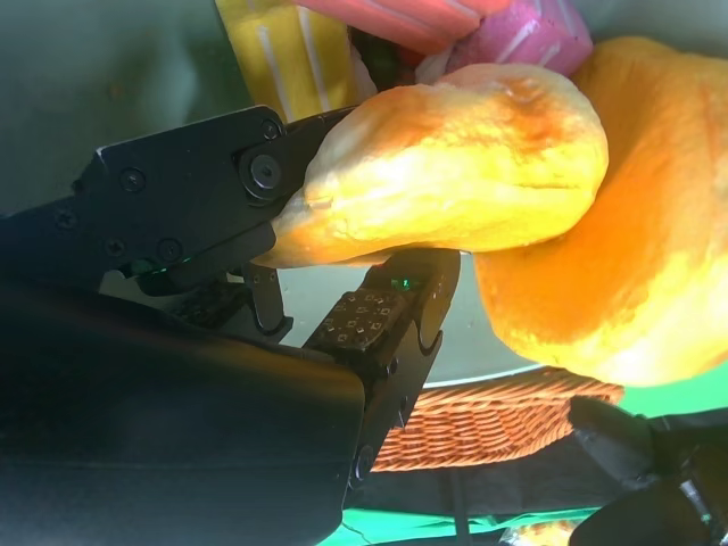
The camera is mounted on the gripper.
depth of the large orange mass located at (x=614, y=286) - 0.123 metres
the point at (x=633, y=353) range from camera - 0.120 metres
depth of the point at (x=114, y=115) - 0.167 metres
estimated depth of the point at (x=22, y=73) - 0.152 metres
